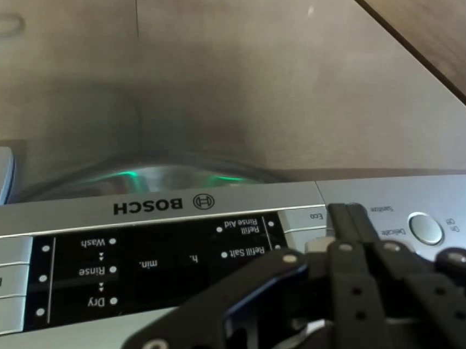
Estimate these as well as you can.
the black display at (109,272) longest dimension - 12cm
